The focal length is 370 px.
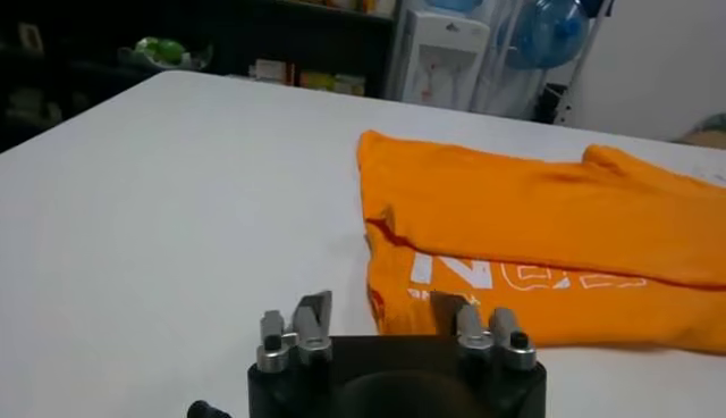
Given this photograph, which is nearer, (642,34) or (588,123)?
(642,34)

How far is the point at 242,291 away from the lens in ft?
0.744

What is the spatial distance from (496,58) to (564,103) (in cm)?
38.0

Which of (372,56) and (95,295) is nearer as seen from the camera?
(95,295)

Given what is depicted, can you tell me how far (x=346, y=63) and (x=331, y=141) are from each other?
1.509 m

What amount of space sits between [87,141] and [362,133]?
11.57 inches

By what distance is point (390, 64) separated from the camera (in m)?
1.719

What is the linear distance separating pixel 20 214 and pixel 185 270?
13.1 centimetres

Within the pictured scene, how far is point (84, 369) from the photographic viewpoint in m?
0.171

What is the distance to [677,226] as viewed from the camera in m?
0.383

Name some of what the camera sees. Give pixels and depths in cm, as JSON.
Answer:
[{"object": "lettering", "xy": [487, 277], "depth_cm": 27.2}]

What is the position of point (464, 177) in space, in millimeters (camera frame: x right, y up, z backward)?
(107, 38, -407)

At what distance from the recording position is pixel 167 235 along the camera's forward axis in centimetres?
25.9

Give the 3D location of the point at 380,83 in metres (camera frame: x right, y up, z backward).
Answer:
(0.069, 0.630, -1.823)

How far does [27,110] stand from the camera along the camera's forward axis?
5.925ft

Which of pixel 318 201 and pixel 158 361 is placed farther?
pixel 318 201

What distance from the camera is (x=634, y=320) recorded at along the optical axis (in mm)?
250

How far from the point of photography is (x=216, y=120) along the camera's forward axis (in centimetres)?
44.6
